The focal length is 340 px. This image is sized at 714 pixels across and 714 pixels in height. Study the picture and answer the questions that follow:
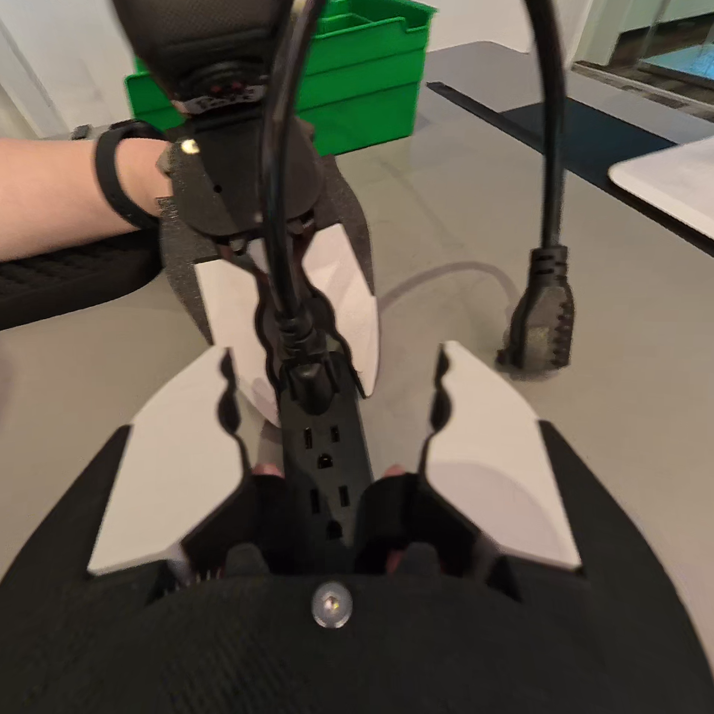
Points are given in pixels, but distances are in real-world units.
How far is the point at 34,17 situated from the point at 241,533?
2.96 meters

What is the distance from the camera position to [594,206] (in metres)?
0.30

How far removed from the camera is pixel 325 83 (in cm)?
32.7

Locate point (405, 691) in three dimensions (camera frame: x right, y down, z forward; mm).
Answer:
(6, 41, 42)

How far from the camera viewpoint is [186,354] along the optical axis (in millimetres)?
225

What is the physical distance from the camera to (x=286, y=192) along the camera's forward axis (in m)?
0.17

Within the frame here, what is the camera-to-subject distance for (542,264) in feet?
0.59

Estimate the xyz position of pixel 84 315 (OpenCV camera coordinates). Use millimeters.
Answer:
(-210, -31, 251)

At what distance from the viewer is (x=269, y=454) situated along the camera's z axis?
18.1 centimetres

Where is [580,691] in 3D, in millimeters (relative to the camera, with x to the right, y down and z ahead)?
(27, 41, 43)

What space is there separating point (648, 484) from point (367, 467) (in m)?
0.13

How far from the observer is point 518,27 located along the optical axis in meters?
2.67

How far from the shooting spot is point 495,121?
41.8 centimetres

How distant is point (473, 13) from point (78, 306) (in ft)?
11.12

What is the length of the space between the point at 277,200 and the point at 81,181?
22.2cm

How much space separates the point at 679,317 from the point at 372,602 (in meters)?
0.27

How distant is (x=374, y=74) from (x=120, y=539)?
0.42m

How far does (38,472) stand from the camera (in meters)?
0.18
